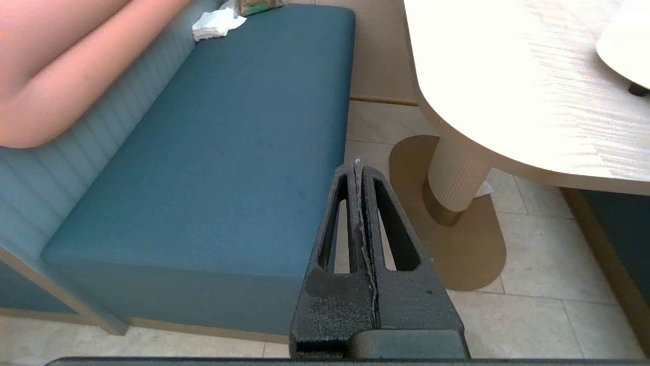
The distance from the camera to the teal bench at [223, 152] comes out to 73.2 cm.
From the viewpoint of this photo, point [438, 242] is 116.2 cm away.
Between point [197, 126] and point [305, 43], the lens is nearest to point [197, 126].
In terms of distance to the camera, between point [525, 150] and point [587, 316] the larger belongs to point [587, 316].
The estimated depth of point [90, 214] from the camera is 60.8 cm.
